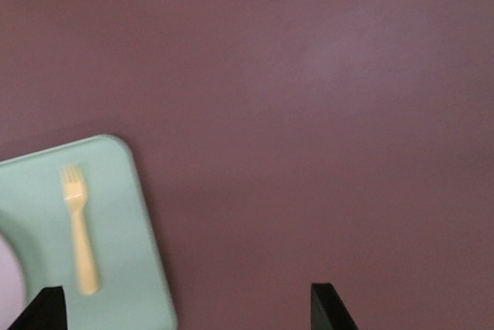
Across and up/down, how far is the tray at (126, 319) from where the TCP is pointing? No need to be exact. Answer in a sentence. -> Correction is 0.10 m left and 0.19 m down.
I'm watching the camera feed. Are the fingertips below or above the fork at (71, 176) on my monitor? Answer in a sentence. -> In the shot, the fingertips are below the fork at (71, 176).
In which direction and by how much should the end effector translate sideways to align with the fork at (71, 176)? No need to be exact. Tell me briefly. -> 0.16 m left or so.
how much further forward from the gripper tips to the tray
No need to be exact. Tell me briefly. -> Still 0.32 m.
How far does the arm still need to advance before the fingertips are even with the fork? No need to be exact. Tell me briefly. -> Looks like 0.33 m.
